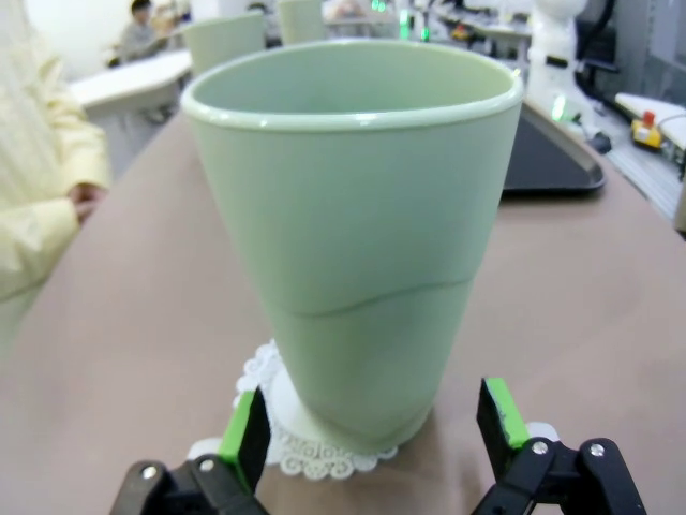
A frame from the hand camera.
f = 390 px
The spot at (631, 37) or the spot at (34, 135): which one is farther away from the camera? spot at (631, 37)
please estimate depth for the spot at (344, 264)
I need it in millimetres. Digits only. 87
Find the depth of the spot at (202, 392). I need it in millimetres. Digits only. 198
